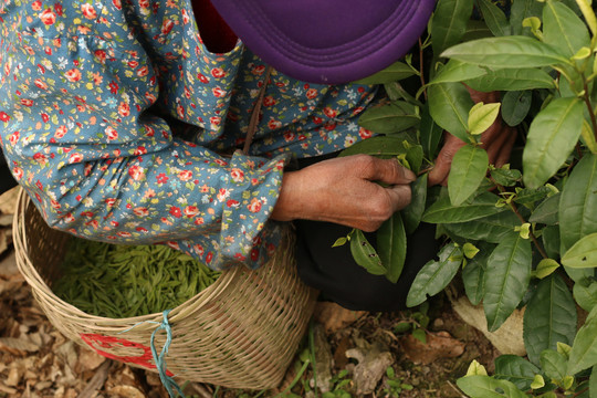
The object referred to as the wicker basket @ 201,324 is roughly three hundred thirty-five millimetres long.
